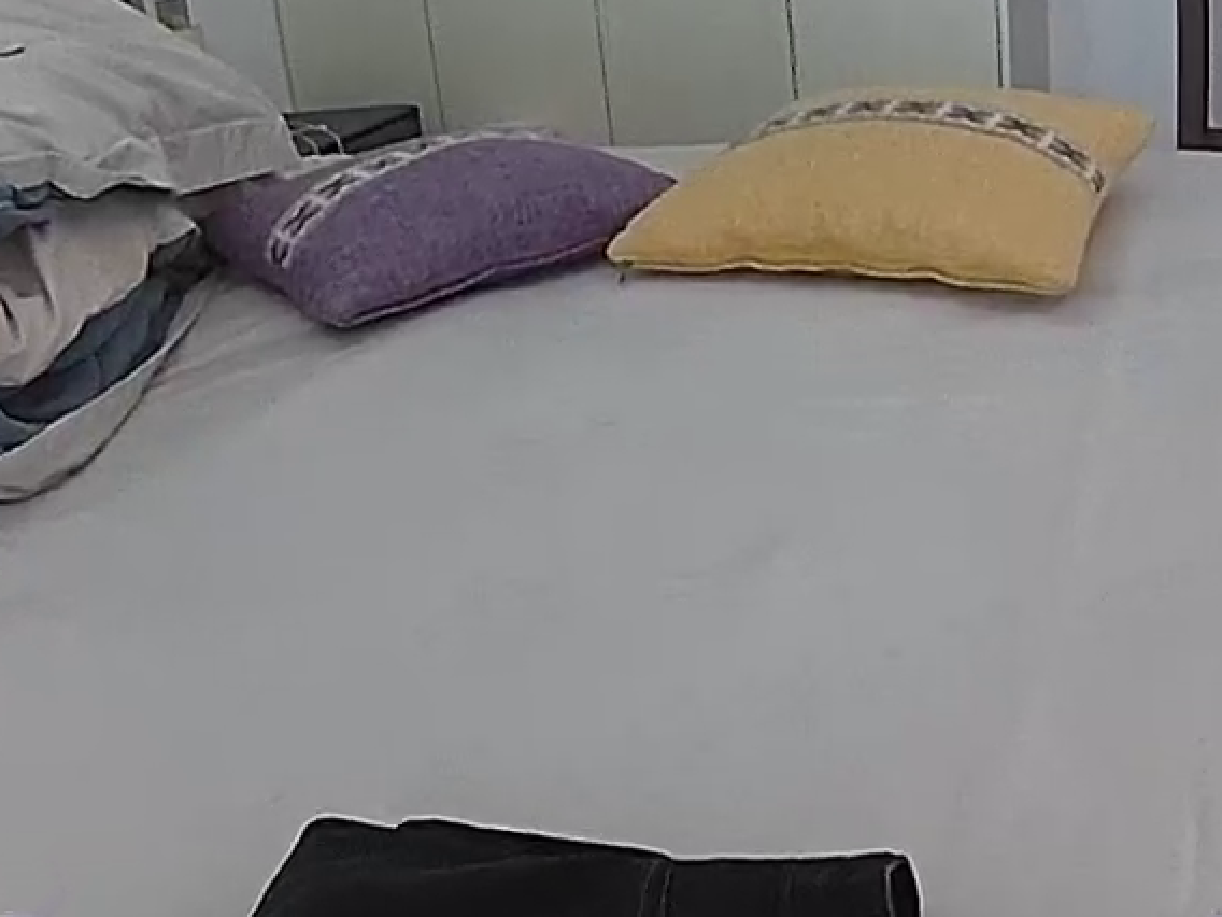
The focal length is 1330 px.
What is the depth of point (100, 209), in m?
1.155
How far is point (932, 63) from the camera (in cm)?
262.8
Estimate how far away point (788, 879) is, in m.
0.461
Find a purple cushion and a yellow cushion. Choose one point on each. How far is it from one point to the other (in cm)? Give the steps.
Purple cushion: at (416, 220), depth: about 122.4 cm
Yellow cushion: at (870, 181), depth: about 111.0 cm
Difference across the image: about 41.3 cm
Depth difference = 122.4 - 111.0 = 11.4 cm
Straight-line distance = sqrt(difference across the image^2 + depth difference^2) = sqrt(41.3^2 + 11.4^2) = 42.8 cm
